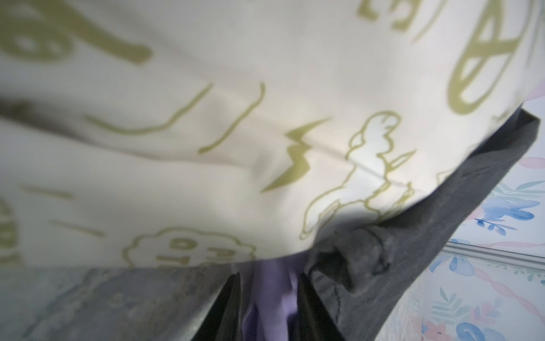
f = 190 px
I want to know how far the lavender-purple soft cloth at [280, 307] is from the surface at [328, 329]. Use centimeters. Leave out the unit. 3.8
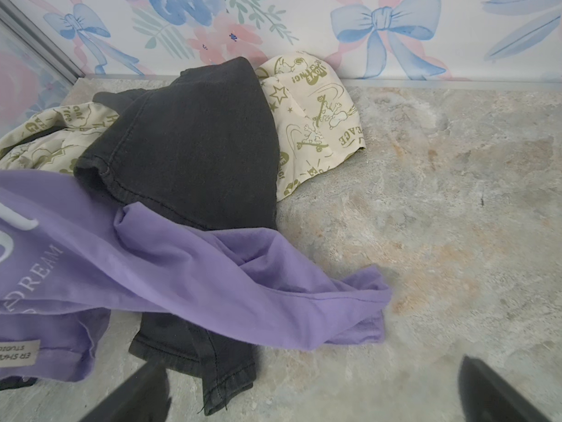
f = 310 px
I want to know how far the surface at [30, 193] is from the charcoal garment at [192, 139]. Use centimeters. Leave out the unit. 15.7
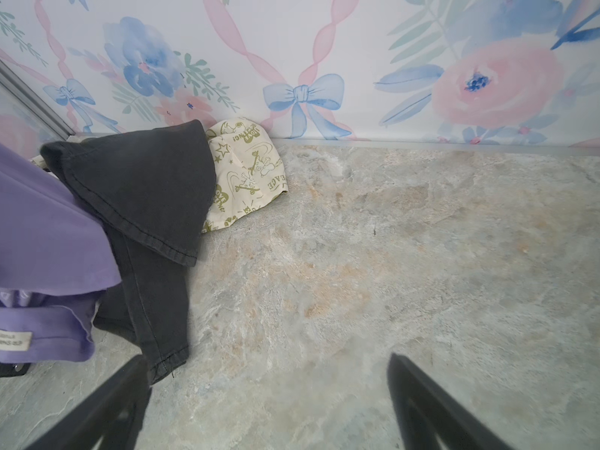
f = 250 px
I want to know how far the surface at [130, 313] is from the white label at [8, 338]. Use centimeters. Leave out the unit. 11.9
